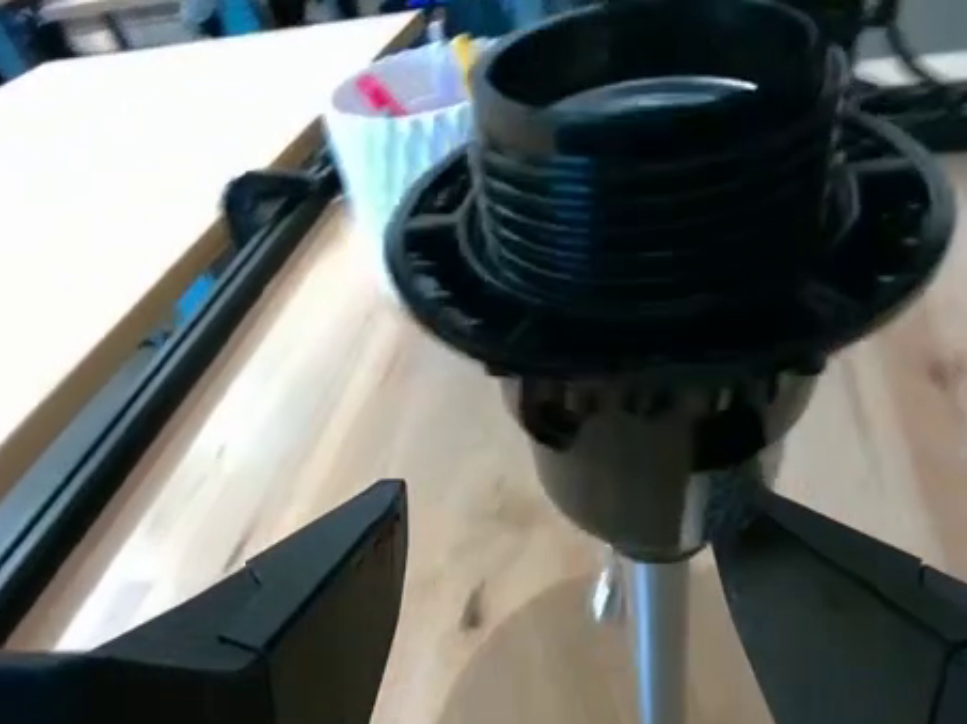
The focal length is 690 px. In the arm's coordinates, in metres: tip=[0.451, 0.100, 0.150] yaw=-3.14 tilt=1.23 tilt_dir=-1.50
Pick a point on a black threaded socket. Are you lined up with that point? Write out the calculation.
Black threaded socket: at (675, 174)
Spot straight below the gripper: (569, 509)
Gap right in the image ~ 0.018 m
Gap up in the image ~ -0.008 m (measured in the arm's xy plane; from this camera angle, the point appears above the landing spot)
Image right, in the arm's axes = (cos(yaw), sin(yaw)) = (cos(-3.14), sin(-3.14)) = (-1.000, -0.002)
Image up, in the arm's axes = (-sin(yaw), cos(yaw)) = (0.002, -1.000)
Move = gap right * image right + gap up * image up = 0.018 * (-1.000, -0.002) + (-0.008) * (0.002, -1.000) = (-0.018, 0.008) m
Target = tip + move = (0.451, 0.100) + (-0.018, 0.008) = (0.433, 0.108) m
Distance to move = sqrt((-0.018)**2 + 0.008**2) = 0.01970 m
Lined up (within 0.02 m)? 0.01970 < 0.02, so yes
